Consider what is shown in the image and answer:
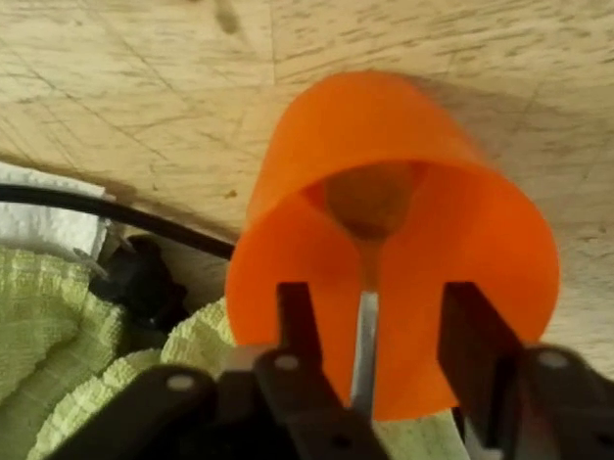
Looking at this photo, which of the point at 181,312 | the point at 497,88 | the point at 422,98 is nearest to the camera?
the point at 422,98

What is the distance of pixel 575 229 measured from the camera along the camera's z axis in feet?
0.828

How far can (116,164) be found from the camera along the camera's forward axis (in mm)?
232

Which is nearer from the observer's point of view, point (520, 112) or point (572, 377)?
point (572, 377)

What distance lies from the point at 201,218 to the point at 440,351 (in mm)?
105

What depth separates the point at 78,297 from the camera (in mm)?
242

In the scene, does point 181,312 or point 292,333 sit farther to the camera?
point 181,312

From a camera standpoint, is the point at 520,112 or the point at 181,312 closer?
the point at 520,112

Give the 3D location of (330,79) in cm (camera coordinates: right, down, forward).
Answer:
(0.7, -4.4, 21.5)

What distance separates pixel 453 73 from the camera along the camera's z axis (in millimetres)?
222

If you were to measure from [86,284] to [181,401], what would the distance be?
141 mm

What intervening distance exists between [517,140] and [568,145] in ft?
0.054

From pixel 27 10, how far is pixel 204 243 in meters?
0.090

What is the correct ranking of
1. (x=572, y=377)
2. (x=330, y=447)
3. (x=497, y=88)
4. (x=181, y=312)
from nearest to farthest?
(x=330, y=447)
(x=572, y=377)
(x=497, y=88)
(x=181, y=312)

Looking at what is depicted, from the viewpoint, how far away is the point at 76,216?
238 mm

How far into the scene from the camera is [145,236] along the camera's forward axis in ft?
0.805

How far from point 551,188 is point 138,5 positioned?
0.144 metres

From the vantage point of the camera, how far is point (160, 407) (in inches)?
4.31

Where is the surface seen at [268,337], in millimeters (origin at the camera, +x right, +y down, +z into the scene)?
(-10, 27, 179)

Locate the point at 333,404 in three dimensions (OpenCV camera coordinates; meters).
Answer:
(0.004, 0.027, 0.113)

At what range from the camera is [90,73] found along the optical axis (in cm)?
21.7

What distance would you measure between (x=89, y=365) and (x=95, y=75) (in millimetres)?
99

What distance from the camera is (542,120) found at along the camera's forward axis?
231 millimetres
